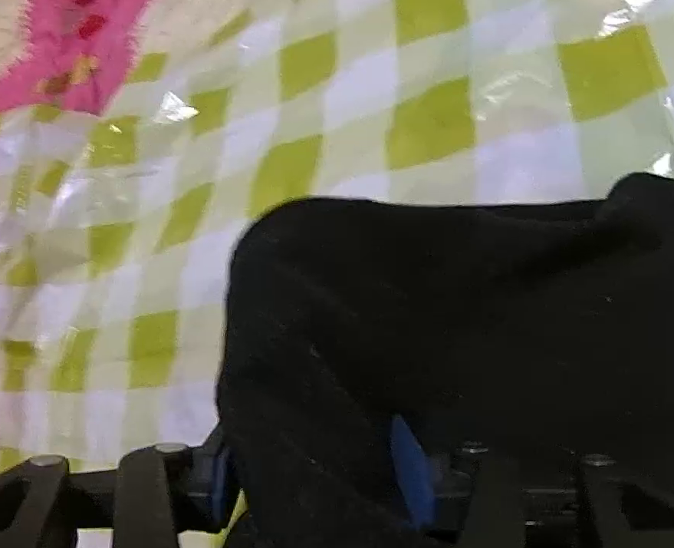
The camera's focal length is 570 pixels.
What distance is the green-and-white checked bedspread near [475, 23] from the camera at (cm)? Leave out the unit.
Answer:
33.6
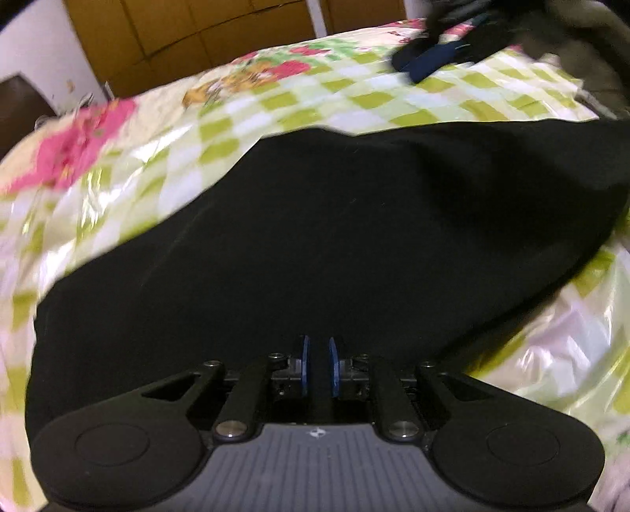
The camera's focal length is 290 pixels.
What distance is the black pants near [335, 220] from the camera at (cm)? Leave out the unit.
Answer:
20.8
